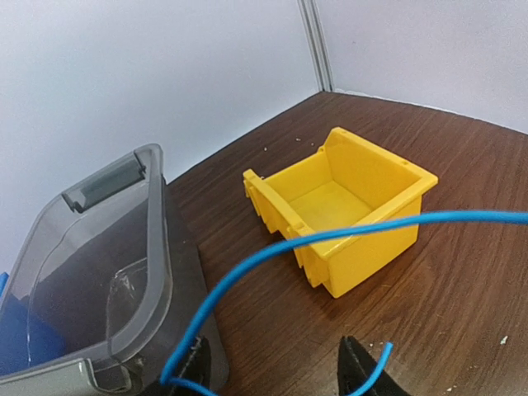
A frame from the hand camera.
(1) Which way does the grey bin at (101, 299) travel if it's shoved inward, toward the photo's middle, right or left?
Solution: right
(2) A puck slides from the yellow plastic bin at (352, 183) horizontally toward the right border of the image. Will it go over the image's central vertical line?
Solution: no
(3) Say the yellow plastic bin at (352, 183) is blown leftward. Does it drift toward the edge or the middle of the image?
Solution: the middle
